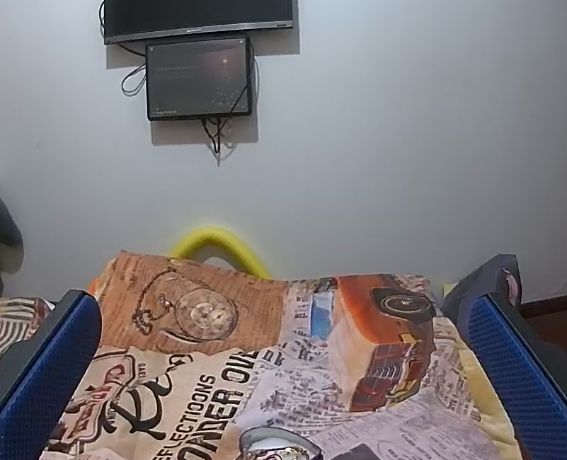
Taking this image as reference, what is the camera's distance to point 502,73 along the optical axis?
1523mm

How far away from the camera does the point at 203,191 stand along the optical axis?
1661mm

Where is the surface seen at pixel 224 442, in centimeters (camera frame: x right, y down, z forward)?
(-7.1, 26.6, 49.4)

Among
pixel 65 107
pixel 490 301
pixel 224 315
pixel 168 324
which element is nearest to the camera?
pixel 490 301

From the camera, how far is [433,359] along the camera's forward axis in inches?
27.21

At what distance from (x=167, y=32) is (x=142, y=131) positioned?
398 millimetres

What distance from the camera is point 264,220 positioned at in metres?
1.686

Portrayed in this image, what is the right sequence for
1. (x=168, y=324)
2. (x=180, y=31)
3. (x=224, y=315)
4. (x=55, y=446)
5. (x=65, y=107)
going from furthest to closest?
(x=65, y=107)
(x=180, y=31)
(x=224, y=315)
(x=168, y=324)
(x=55, y=446)

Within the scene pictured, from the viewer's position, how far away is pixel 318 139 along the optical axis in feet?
5.261

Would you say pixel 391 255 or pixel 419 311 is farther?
pixel 391 255

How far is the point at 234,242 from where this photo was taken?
5.532ft

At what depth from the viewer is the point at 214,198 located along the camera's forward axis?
1667 mm

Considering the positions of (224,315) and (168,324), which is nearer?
(168,324)

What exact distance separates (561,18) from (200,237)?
1799 millimetres

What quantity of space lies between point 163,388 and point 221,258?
1.124m

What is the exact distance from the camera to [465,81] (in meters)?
1.536

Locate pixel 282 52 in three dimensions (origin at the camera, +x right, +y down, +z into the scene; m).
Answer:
(-0.002, -0.654, 1.521)

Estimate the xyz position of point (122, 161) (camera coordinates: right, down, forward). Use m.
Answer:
(-0.639, -0.259, 1.634)

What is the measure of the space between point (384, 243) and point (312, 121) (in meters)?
0.554

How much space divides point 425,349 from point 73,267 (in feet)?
5.044

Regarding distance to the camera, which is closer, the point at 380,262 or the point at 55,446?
the point at 55,446

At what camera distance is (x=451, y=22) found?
1475 millimetres

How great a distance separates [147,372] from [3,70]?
5.183 feet
